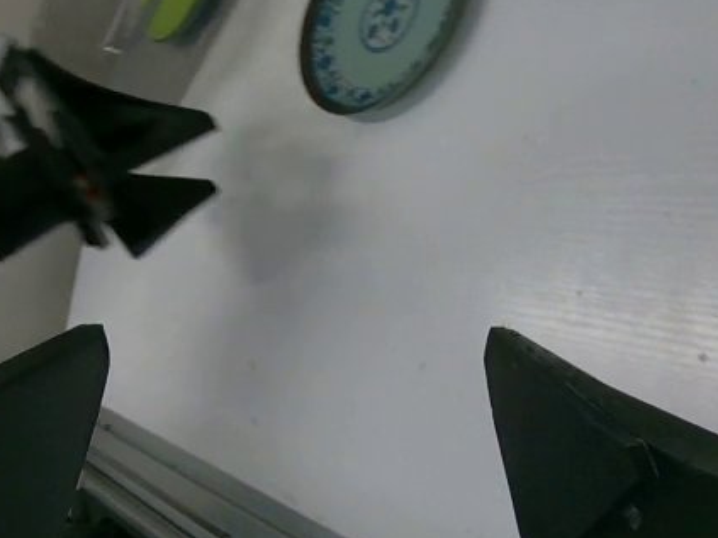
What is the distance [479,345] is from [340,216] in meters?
0.145

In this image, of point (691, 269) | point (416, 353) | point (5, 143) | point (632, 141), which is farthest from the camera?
point (5, 143)

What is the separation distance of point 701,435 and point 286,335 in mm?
395

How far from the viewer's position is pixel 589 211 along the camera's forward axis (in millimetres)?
321

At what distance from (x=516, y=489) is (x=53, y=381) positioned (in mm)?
88

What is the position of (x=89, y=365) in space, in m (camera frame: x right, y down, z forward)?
(-0.056, 0.020, 0.135)

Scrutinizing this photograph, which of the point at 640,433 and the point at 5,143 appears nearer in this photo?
the point at 640,433

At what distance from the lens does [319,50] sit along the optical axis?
0.489 m

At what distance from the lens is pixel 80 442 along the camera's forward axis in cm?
13.2

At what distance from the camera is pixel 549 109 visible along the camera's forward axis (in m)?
0.347

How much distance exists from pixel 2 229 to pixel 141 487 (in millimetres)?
302

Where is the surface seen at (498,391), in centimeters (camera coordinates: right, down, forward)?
(2.9, 2.5, 14.1)

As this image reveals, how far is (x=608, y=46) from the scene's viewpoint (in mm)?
328

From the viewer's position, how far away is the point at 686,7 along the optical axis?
0.303 m

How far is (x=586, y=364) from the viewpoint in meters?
0.310

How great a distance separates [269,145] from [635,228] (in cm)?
30.9

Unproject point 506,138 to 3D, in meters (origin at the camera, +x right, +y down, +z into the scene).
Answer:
(0.079, -0.071, 0.363)

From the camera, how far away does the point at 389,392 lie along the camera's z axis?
393 millimetres

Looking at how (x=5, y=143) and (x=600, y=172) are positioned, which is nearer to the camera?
(x=600, y=172)

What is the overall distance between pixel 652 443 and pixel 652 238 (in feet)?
0.769

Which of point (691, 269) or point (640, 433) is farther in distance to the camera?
point (691, 269)

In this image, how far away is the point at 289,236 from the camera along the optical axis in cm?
48.8

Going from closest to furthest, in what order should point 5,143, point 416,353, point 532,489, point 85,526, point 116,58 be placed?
1. point 532,489
2. point 416,353
3. point 5,143
4. point 85,526
5. point 116,58
